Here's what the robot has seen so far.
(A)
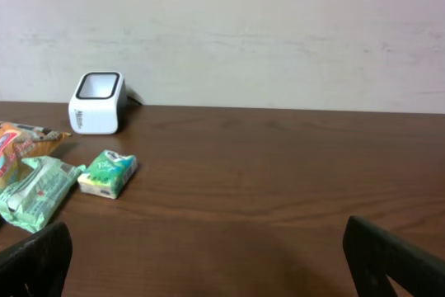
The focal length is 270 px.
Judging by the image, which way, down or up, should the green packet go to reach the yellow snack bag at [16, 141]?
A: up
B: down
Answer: A
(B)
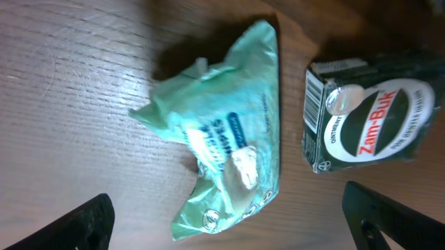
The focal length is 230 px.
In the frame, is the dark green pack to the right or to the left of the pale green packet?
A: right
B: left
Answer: A
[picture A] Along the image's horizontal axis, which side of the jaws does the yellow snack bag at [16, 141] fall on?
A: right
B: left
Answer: B
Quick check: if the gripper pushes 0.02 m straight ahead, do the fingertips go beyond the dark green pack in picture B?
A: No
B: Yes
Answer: A
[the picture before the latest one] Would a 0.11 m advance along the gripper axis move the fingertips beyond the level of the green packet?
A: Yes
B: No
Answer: B
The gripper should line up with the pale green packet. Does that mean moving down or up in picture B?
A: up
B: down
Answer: A
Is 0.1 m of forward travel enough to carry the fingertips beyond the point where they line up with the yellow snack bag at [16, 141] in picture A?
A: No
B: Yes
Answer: A
